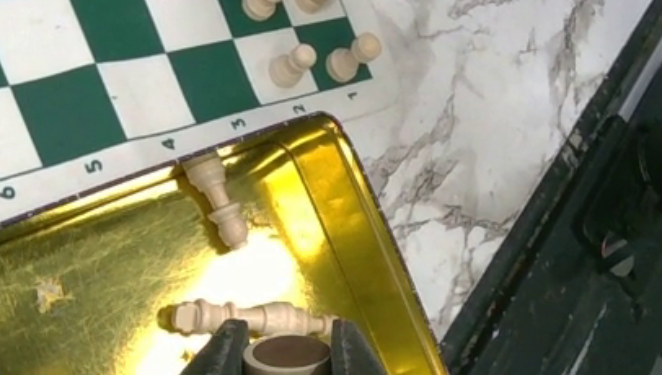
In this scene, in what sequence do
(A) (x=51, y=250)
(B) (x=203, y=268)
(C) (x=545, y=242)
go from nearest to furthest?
(A) (x=51, y=250)
(B) (x=203, y=268)
(C) (x=545, y=242)

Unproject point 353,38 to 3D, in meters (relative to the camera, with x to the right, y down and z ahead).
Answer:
(0.012, -0.082, 0.398)

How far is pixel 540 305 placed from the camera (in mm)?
431

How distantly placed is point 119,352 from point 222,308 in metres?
0.05

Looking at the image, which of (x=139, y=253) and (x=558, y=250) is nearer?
(x=139, y=253)

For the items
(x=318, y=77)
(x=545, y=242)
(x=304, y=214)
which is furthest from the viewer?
(x=545, y=242)

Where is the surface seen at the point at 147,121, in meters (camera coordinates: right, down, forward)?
(-0.083, -0.029, 0.323)

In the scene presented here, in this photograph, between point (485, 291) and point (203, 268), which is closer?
point (203, 268)

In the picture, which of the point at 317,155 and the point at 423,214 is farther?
the point at 423,214

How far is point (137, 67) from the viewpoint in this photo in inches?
12.86

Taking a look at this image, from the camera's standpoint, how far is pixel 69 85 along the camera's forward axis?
0.31 metres

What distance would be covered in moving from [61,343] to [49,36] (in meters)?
0.13

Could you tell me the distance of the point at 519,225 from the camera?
0.44 meters

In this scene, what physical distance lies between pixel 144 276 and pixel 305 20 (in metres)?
0.17

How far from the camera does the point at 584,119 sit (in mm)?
493

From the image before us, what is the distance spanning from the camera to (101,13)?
0.32 m

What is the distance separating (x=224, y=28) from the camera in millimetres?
357

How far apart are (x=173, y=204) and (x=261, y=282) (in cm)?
5.5

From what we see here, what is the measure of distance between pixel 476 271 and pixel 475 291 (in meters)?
0.01

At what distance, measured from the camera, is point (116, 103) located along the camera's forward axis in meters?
0.32

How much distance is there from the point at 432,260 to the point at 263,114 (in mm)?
125

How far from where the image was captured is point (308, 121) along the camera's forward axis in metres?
0.30

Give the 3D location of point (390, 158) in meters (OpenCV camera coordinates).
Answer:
(0.033, -0.015, 0.394)
